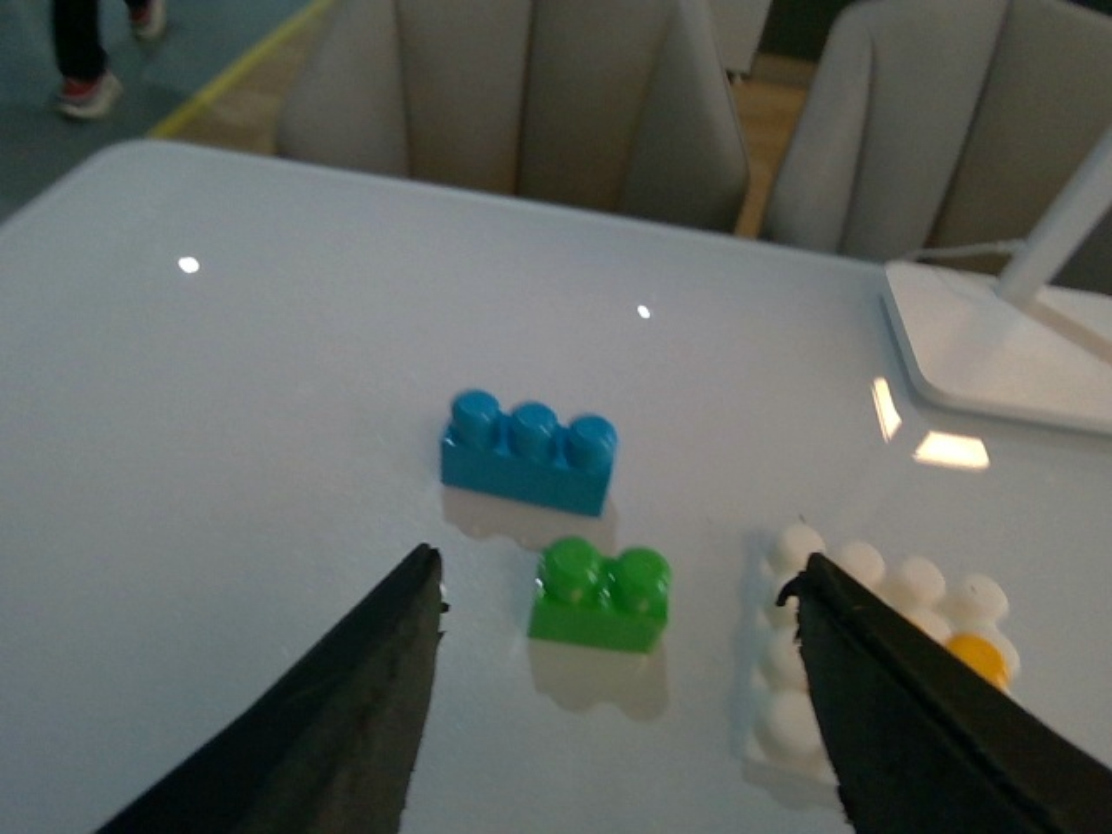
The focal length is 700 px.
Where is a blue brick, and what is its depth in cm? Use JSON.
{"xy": [518, 456], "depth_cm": 37.3}
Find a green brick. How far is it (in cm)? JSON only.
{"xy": [596, 600], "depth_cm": 31.8}
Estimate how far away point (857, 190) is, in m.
0.699
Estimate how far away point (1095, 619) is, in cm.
38.5
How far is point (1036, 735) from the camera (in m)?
0.064
